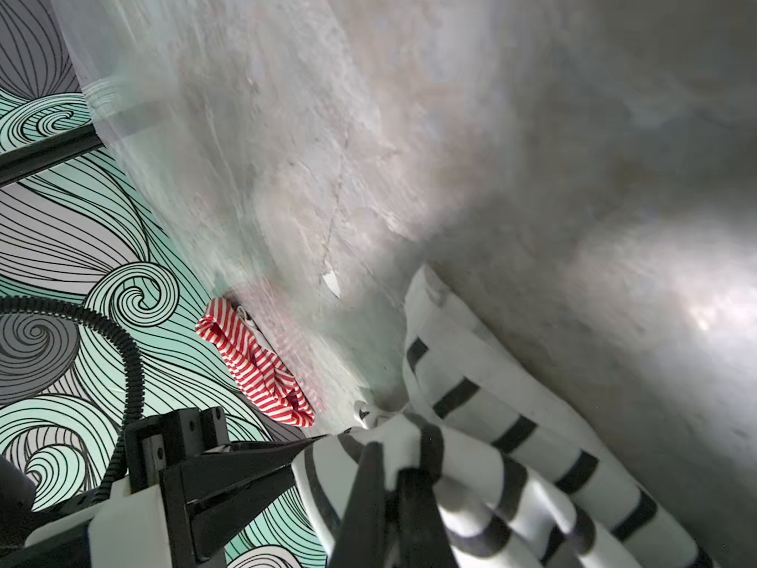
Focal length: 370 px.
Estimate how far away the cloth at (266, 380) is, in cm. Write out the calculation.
Physical span: about 18.5 cm
Opposite edges: (208, 306), (302, 426)
Apparent span = sqrt((302 - 208)^2 + (426 - 306)^2) = 152 px
Depth = focal length * physical span / apparent span = 370 * 18.5 / 152 = 45.0 cm
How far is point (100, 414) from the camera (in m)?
0.62
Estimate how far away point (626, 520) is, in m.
0.07
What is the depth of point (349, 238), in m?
0.16
